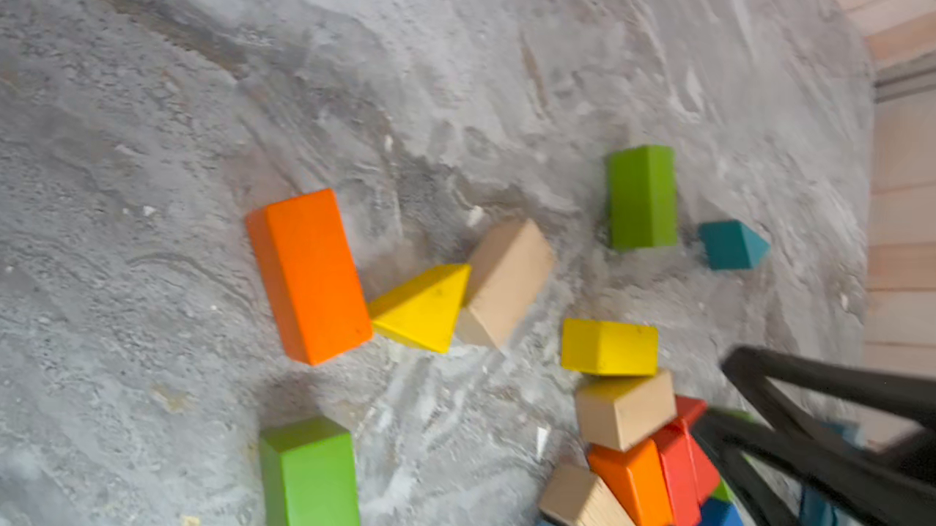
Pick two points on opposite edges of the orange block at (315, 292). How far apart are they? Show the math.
Actual size: about 5.7 cm
Opposite edges: (287, 200), (334, 355)
Apparent size = sqrt((334 - 287)^2 + (355 - 200)^2) = 162 px
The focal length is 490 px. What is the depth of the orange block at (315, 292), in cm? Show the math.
Depth = focal length * actual size / apparent size = 490 * 5.7 / 162 = 17.2 cm
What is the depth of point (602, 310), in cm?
32.1
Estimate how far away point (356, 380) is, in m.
0.227
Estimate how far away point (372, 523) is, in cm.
22.9
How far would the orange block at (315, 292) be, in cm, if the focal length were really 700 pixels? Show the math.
Depth = focal length * actual size / apparent size = 700 * 5.7 / 162 = 24.6 cm
